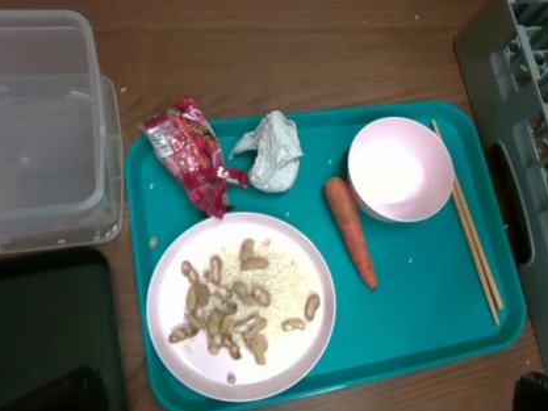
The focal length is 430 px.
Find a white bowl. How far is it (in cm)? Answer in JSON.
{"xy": [400, 167], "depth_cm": 49.5}
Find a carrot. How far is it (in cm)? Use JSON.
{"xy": [351, 230], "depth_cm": 45.9}
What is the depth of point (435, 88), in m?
0.55
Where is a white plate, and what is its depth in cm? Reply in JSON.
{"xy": [241, 305], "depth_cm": 42.9}
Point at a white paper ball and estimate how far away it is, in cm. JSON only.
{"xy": [271, 149], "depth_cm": 43.4}
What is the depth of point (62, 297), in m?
0.41
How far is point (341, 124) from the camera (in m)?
0.51
